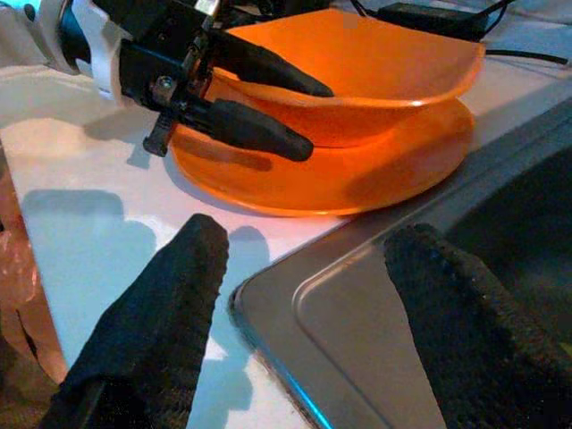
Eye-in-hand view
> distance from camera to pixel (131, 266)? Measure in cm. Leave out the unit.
19.7
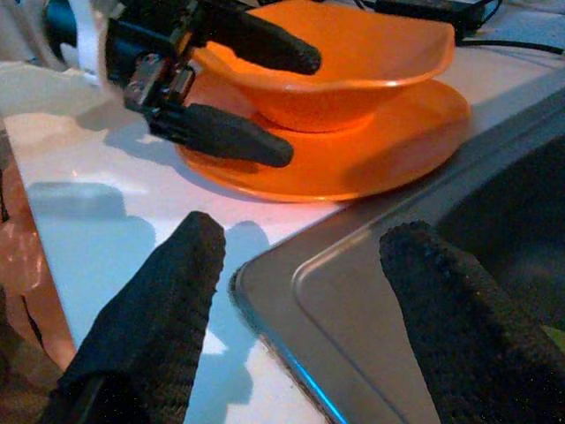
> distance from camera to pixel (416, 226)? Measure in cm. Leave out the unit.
9.6
